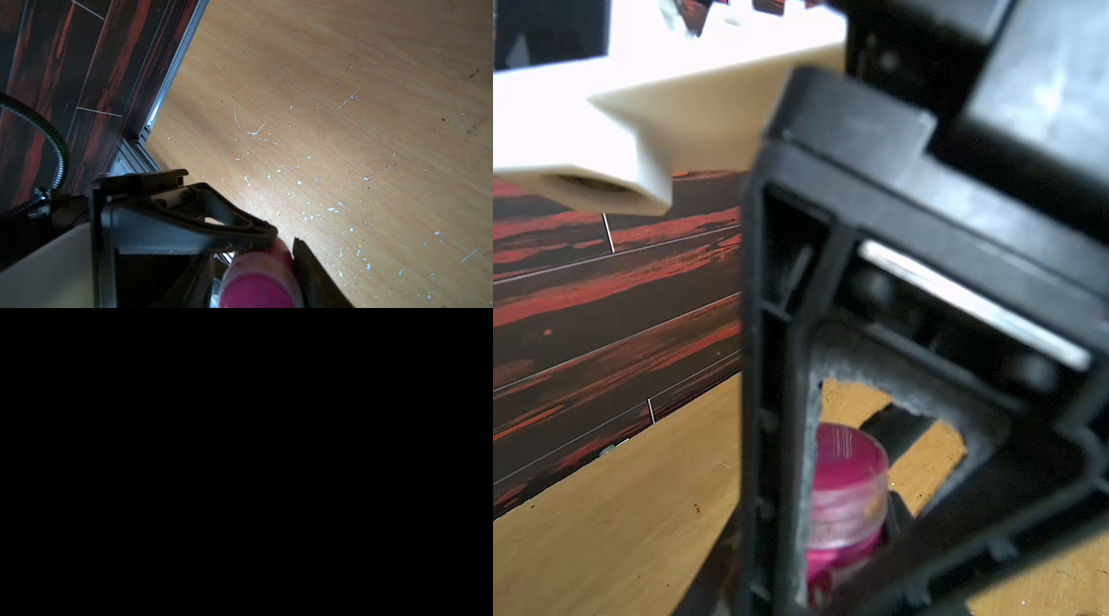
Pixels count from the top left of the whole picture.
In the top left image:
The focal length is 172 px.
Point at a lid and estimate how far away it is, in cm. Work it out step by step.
Position in the image: (258, 288)
Endpoints: (223, 290), (286, 290)
Size in the image = 286 - 223 = 63 px
Real size ~ 2.4 cm
Distance from the camera = focal length * real size / size in the image = 172 * 2.4 / 63 = 6.6 cm
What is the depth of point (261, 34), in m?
0.397
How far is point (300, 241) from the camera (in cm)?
8.3
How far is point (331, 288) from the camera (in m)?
0.059
